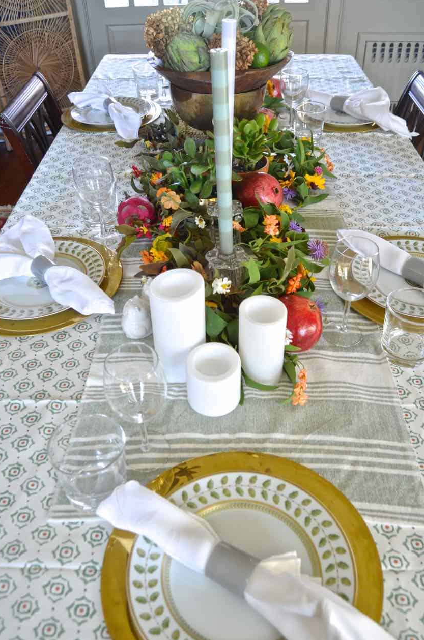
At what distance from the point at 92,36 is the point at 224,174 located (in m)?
2.56

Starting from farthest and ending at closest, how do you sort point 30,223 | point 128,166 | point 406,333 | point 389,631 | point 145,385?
1. point 128,166
2. point 30,223
3. point 406,333
4. point 145,385
5. point 389,631

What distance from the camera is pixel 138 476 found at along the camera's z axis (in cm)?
67

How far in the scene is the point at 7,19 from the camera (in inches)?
108

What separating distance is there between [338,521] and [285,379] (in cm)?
24

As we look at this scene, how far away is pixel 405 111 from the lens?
1.73 meters

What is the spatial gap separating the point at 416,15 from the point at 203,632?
3.03 meters

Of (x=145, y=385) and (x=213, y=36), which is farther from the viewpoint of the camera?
(x=213, y=36)

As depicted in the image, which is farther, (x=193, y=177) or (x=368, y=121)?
(x=368, y=121)

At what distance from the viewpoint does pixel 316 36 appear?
2852 millimetres

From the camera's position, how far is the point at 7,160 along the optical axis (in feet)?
9.79

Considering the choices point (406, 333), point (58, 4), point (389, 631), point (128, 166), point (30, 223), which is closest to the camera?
point (389, 631)

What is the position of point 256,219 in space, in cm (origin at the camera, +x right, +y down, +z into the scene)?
(8, -18, 99)

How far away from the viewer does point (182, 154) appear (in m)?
1.13

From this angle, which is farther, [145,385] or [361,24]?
[361,24]

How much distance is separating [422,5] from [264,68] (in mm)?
2126

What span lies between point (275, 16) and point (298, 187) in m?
0.34

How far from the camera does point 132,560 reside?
0.57m

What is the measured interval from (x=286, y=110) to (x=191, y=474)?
1233mm

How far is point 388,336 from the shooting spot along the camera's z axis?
853mm

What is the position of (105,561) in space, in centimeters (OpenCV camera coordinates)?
(-11, 25, 58)

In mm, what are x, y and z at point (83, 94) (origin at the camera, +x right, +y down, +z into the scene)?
(-365, -642, 1611)

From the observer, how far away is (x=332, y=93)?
169 centimetres
